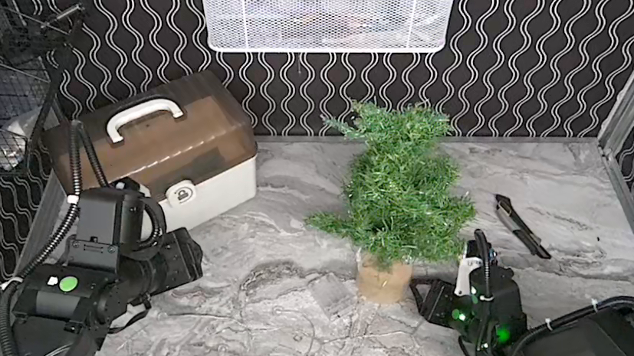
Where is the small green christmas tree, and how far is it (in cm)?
(404, 205), 76.1 cm
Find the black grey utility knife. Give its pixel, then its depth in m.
(507, 215), 1.087 m
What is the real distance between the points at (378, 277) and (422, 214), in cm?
20.5
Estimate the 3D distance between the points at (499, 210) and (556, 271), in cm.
15.1
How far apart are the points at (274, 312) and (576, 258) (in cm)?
56.1
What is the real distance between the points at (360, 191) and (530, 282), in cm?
41.7
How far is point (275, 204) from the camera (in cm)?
112.5
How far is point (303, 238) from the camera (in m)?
1.071
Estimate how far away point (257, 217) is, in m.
1.099
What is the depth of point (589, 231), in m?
1.085
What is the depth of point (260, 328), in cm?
95.2
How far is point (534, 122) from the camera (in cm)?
123.7
